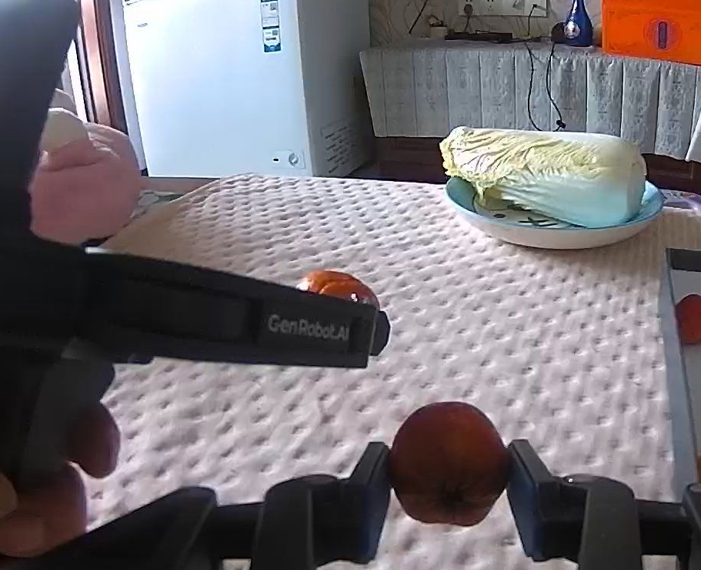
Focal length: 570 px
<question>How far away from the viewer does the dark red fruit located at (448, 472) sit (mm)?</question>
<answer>about 115mm</answer>
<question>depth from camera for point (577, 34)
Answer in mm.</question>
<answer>about 1749mm</answer>
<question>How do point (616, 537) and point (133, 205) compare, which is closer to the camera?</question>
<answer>point (616, 537)</answer>
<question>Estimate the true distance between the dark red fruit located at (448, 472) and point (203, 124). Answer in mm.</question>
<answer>about 2156mm</answer>
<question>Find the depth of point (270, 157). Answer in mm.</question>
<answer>about 2024mm</answer>
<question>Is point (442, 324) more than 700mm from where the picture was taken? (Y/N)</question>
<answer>N</answer>
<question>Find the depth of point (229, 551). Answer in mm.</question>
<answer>about 86mm</answer>
